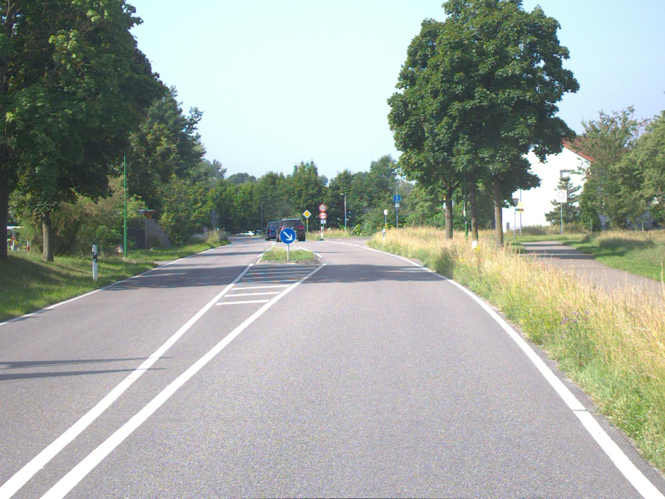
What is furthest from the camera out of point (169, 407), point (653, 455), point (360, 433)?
point (169, 407)

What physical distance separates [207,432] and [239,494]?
7.33 feet

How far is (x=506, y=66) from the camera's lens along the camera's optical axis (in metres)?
50.8

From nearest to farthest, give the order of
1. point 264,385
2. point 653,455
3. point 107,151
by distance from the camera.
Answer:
point 653,455
point 264,385
point 107,151

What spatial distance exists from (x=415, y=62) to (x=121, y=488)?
4659cm

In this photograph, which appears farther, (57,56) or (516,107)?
(516,107)

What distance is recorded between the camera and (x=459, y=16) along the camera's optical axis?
180ft

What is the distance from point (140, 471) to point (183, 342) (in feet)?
30.4

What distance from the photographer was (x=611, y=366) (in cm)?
1298

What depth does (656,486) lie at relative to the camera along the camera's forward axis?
836 centimetres

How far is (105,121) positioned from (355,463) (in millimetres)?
27508

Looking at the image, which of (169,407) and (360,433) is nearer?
(360,433)

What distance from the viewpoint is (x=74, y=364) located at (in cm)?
1559

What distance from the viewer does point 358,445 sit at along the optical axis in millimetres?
9754

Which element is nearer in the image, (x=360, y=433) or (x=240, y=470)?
(x=240, y=470)

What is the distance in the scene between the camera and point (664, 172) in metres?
76.1

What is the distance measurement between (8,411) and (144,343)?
6.20 metres

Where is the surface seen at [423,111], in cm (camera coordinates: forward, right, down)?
(5340, 341, -513)

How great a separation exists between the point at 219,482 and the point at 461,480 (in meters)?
1.44

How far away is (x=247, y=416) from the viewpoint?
11092 millimetres

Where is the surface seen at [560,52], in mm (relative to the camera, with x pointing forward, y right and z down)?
(52057, 8327, -7165)

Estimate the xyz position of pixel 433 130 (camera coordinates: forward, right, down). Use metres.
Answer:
(53.06, 3.76, -4.40)

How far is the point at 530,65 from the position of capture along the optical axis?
50.2 m
